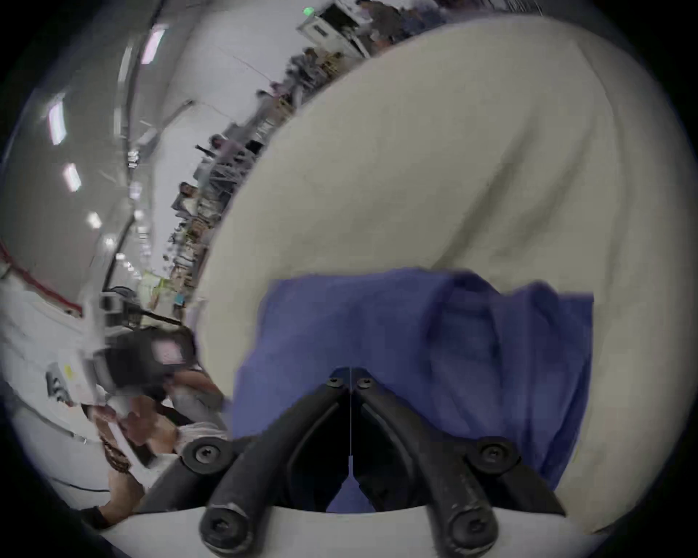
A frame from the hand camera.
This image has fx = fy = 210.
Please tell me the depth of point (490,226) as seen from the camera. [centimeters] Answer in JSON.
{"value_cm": 12.3}
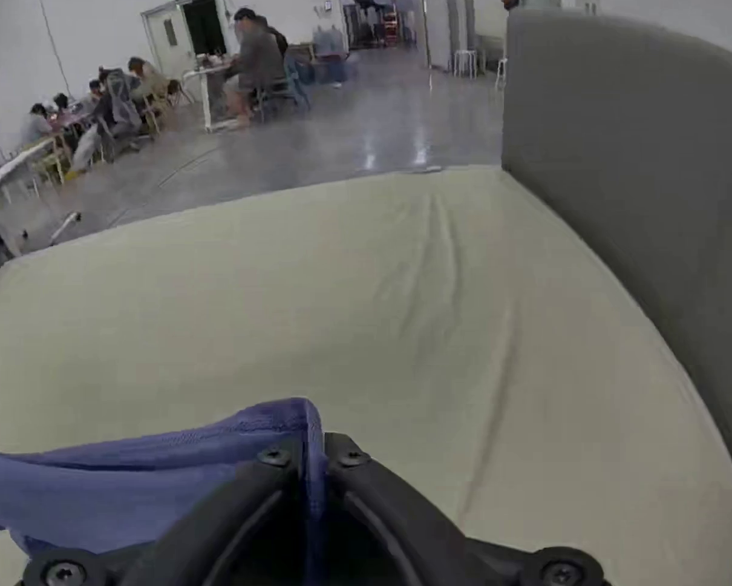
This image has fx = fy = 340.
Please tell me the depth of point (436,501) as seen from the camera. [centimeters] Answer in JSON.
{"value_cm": 36.8}
